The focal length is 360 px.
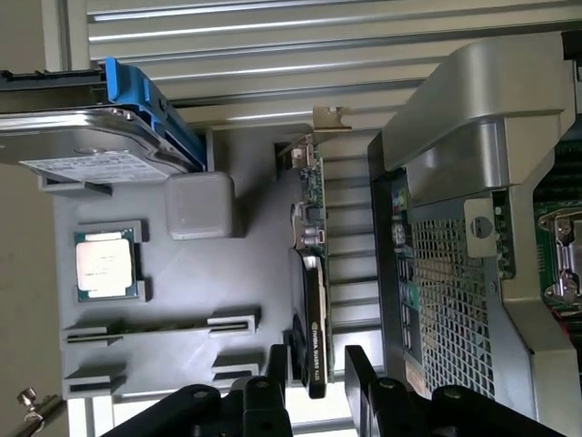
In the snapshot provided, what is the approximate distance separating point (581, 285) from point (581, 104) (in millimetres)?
202

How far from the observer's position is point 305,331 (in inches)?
8.60

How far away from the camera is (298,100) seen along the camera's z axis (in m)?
0.303

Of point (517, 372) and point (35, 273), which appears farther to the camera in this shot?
point (35, 273)

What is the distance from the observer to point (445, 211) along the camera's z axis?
0.628ft

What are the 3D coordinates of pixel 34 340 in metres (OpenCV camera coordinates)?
(-0.836, 0.385, 1.154)

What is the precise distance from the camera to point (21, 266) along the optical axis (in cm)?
116.3

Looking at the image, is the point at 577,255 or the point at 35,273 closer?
the point at 577,255

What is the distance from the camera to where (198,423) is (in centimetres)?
8.8

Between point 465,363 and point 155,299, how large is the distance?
8.81 inches

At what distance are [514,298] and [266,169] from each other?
20.1 centimetres

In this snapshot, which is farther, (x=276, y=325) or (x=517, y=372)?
(x=276, y=325)

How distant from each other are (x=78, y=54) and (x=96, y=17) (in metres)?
0.036

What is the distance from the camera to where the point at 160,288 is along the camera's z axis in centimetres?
28.7

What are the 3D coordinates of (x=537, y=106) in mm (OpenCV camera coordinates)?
(92, -44, 132)

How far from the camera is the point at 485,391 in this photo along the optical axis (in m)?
0.161

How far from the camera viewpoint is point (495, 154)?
139 mm

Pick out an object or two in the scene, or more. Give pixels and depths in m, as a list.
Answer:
- tray [183, 301]: 0.287 m
- gpu [311, 319]: 0.215 m
